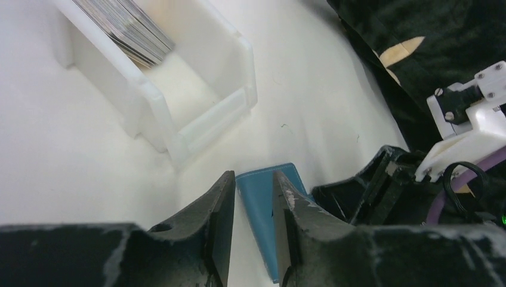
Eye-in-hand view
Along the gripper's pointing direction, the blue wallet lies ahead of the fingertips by 5.3 centimeters.
